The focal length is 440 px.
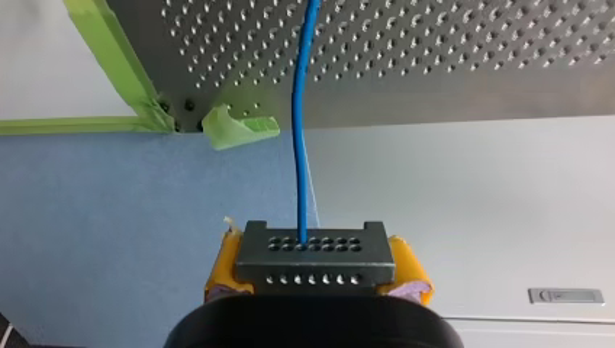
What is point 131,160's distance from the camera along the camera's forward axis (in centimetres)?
57.3

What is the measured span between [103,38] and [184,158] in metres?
0.191

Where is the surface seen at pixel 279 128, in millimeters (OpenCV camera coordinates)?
(-32, -62, 468)

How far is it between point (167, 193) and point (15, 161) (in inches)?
7.98

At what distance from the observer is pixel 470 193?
1.982 feet

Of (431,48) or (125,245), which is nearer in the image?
(431,48)

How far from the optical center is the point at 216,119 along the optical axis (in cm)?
46.0

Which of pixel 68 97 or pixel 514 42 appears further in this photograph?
pixel 68 97

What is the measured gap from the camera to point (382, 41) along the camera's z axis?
0.372m

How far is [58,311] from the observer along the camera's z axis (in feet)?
2.754

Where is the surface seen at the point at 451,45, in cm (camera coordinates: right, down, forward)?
(12.0, -11.8, 36.9)

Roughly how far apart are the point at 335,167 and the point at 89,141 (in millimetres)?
315

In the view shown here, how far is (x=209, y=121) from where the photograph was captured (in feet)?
1.525

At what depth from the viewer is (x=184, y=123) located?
1.576 ft

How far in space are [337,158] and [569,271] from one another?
0.484 meters

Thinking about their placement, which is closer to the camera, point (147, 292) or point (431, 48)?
point (431, 48)

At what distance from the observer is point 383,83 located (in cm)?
40.8

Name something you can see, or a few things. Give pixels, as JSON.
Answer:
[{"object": "connector", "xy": [315, 251]}]
